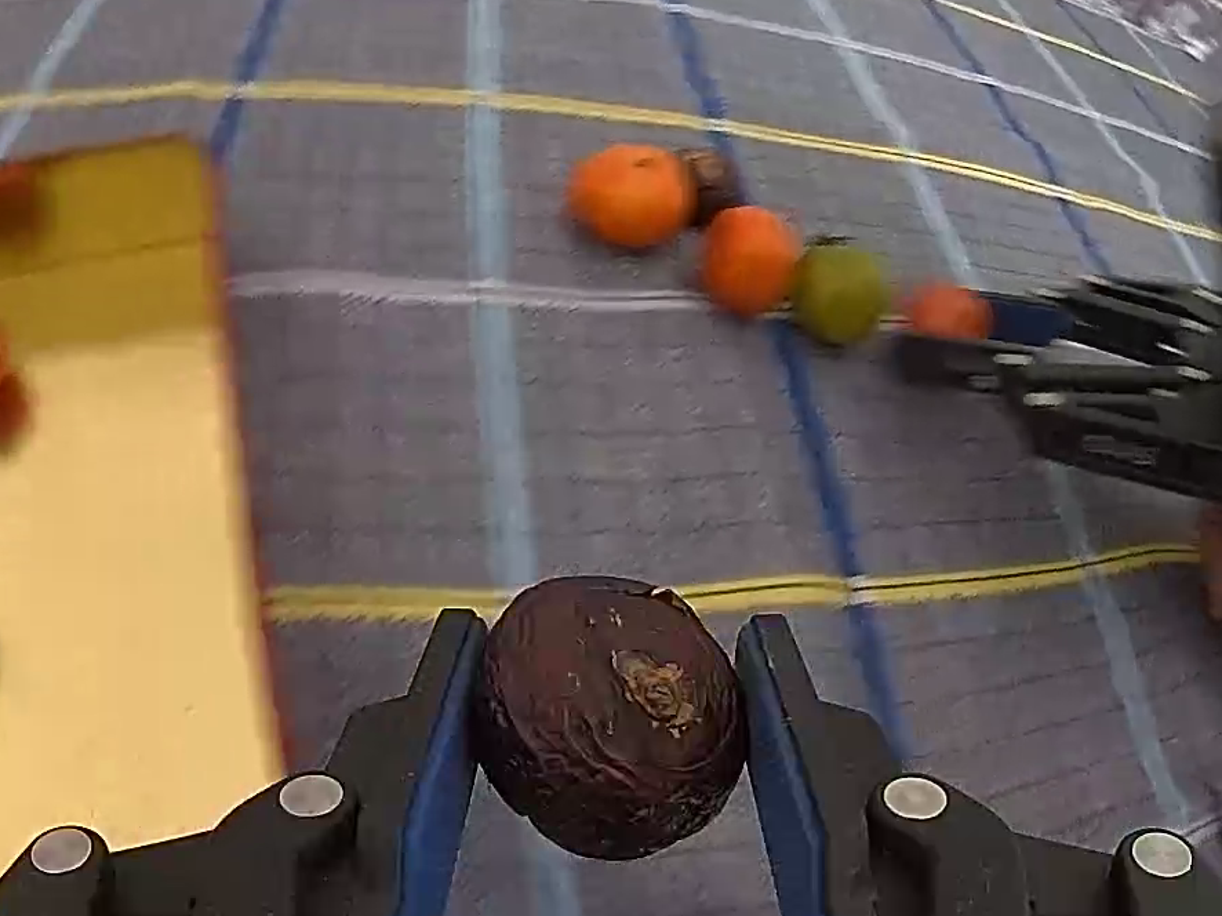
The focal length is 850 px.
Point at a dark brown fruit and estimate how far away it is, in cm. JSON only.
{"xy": [607, 702], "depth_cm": 9.9}
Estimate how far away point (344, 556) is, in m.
0.22
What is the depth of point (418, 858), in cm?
7.1
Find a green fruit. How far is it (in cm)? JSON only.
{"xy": [837, 298], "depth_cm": 28.3}
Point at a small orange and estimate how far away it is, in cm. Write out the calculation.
Location: (753, 249)
Endpoints: (732, 311), (763, 210)
Span in pixels = √((763 − 732)² + (311 − 210)²) = 106 px
True span ≈ 3.7 cm
Depth = focal length × true span / span in pixels = 850 × 3.7 / 106 = 29.7 cm
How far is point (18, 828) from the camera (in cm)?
15.6
